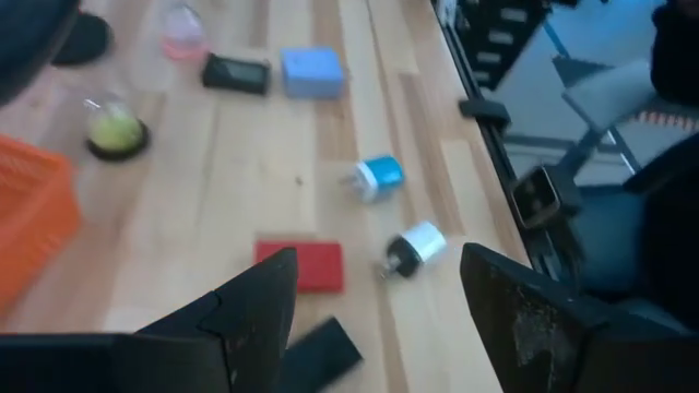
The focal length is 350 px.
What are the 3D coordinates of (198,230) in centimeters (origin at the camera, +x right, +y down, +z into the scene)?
(-11.5, 2.3, 26.4)

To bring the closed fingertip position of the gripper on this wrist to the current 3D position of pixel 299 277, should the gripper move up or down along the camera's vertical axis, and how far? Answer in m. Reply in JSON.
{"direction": "down", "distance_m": 0.034}

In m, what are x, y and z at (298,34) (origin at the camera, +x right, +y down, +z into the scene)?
(-0.063, -0.197, 0.419)

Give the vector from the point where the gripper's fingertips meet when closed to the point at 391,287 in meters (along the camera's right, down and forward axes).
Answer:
(0.020, 0.048, 0.160)

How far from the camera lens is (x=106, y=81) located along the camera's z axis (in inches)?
12.77

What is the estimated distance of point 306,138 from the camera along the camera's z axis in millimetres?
334

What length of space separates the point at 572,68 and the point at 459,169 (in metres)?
2.234

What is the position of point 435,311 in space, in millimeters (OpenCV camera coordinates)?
(63, 84, 265)

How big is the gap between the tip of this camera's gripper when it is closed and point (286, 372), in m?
0.139

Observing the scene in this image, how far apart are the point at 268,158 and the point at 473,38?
50.6 centimetres

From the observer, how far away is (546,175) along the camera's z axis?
0.294 m

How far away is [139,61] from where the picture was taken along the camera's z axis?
34.6cm

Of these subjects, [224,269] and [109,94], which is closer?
[224,269]

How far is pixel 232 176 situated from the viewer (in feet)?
0.969

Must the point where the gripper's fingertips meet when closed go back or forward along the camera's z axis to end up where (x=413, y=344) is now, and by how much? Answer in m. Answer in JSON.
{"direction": "forward", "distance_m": 0.140}

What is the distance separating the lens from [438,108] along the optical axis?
395mm

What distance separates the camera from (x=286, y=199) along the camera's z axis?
0.294 metres

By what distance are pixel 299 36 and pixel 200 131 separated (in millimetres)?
183

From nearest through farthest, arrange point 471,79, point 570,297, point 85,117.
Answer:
point 570,297 < point 85,117 < point 471,79

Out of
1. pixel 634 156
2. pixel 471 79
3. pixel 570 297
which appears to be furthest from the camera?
pixel 634 156

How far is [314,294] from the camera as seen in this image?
0.837 ft

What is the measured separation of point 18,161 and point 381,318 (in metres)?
0.256

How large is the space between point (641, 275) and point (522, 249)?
0.469 metres

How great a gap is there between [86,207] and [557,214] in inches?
14.23

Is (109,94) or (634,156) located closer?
(109,94)

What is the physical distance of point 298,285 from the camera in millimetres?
240

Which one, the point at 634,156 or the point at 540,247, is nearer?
the point at 540,247
